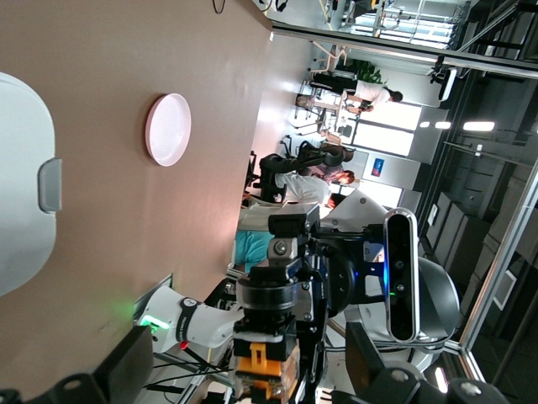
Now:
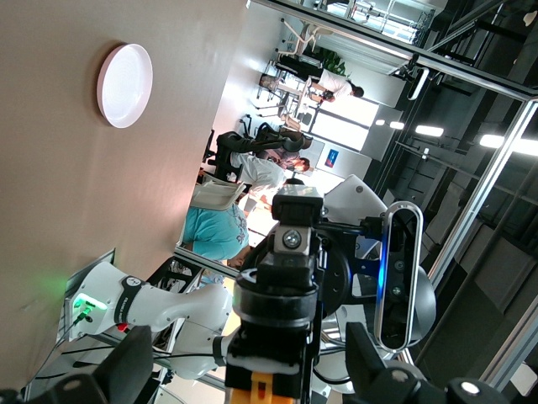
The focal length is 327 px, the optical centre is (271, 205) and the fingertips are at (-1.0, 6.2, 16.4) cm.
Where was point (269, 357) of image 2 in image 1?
[260, 331]
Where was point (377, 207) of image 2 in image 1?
[379, 214]
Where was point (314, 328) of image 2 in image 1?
[319, 321]
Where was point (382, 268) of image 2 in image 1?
[385, 268]
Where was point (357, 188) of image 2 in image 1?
[361, 200]
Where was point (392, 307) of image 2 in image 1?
[398, 303]
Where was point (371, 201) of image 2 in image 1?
[374, 210]
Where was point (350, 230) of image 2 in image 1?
[352, 237]
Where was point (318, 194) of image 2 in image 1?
[303, 211]
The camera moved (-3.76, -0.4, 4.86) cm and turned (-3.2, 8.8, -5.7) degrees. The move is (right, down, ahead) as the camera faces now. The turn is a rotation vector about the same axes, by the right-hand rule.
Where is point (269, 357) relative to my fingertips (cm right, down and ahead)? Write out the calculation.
In image 1: (260, 331)
Lens distortion: small
Corrected for the turn = (260, 331) rotated by (3.2, -8.8, 5.7) degrees = (198, 309)
Shift in x = 198 - 269 = -71 px
Pixels from centre = 198 - 271 = -73 px
Depth = (focal length · move right - pixels from centre · move ahead) / shift = (327 · (-3.76) - (-73) · 4.86) / (-71) = (-1229.52 - (-354.78)) / (-71) = -874.74 / (-71) = 12.3 cm
Right of the camera = (x - centre x) · depth / focal length = (269 - 271) · 12.3 / 327 = -0.1 cm
Down from the camera = (y - centre y) · depth / focal length = (357 - 205) · 12.3 / 327 = 5.7 cm
Offset = (right, down, depth) - fingertips = (-0.1, 5.7, 12.3) - (-1.0, 6.2, 16.4) = (0.9, -0.5, -4.1) cm
Would the fingertips close on that exact spot? maybe
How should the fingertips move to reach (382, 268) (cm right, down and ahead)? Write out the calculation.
In image 1: (385, 268)
Lens distortion: small
Corrected for the turn = (385, 268) rotated by (3.2, -8.8, 5.7) degrees = (325, 255)
Shift in x = 325 - 382 = -57 px
Pixels from centre = 325 - 271 = 54 px
Depth = (focal length · move right - pixels from centre · move ahead) / shift = (327 · (-3.76) - 54 · 4.86) / (-57) = (-1229.52 - 262.44) / (-57) = -1491.96 / (-57) = 26.2 cm
Right of the camera = (x - centre x) · depth / focal length = (382 - 271) · 26.2 / 327 = 8.9 cm
Down from the camera = (y - centre y) · depth / focal length = (268 - 205) · 26.2 / 327 = 5.0 cm
Offset = (right, down, depth) - fingertips = (8.9, 5.0, 26.2) - (-1.0, 6.2, 16.4) = (9.9, -1.2, 9.8) cm
Would the fingertips close on that exact spot? no
